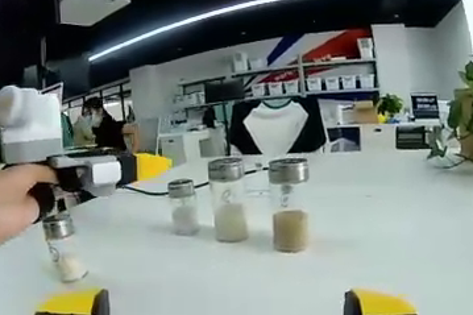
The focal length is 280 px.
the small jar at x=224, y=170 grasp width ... 4.7 centimeters
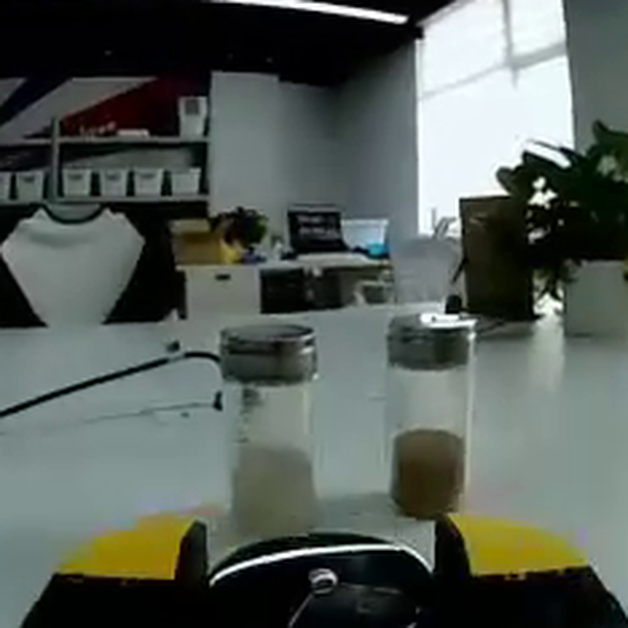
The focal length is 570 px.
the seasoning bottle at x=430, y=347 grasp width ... 4.9 centimeters
